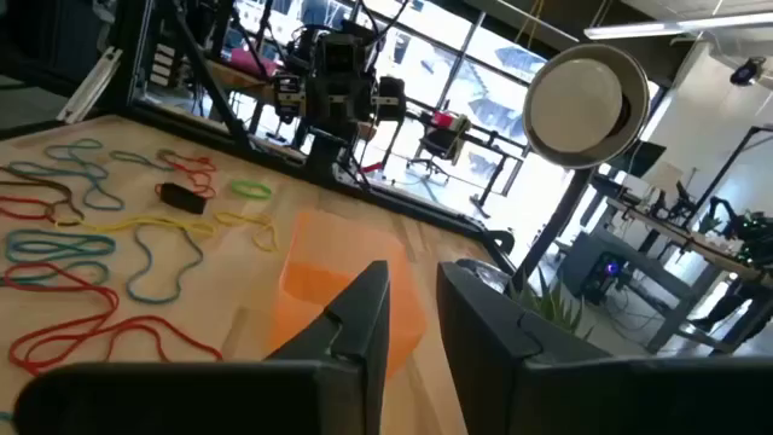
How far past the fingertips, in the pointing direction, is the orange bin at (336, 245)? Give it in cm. 33.2 cm.
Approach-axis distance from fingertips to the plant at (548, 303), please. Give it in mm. 213 mm.
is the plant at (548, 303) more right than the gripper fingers Yes.
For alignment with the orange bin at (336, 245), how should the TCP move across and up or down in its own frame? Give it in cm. Left: 6.9 cm, down: 14.4 cm.
